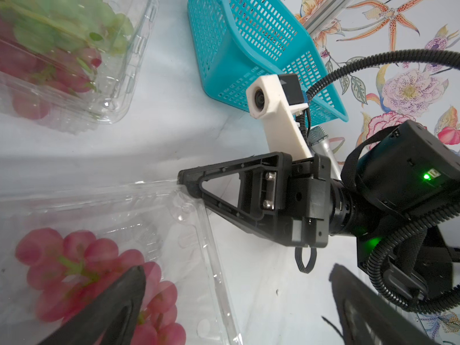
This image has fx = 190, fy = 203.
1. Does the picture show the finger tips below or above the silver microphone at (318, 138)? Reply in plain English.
The finger tips appear below the silver microphone at (318, 138) in the picture.
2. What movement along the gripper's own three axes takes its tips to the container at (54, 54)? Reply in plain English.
120 millimeters left, 93 millimeters up and 81 millimeters forward, relative to the hand.
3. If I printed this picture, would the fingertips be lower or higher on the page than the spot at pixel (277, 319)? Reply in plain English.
In the picture, the fingertips appear higher than the spot at pixel (277, 319).
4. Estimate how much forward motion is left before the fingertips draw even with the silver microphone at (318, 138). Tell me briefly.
378 millimeters ahead.
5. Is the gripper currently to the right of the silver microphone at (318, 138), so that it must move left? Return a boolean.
false
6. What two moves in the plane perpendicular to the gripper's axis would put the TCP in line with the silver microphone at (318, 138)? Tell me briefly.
Go 191 millimeters right and 60 millimeters down.
